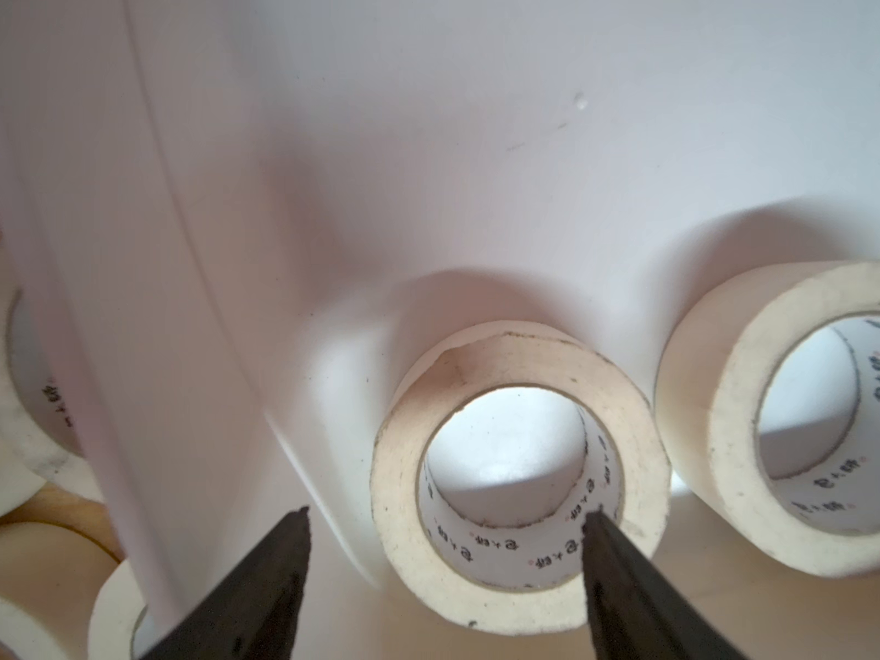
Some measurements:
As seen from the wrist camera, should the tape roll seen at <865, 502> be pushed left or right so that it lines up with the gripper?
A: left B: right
A: left
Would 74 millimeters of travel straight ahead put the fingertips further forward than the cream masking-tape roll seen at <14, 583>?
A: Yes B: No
A: Yes
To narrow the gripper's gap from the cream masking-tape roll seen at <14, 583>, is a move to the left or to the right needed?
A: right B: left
B: left
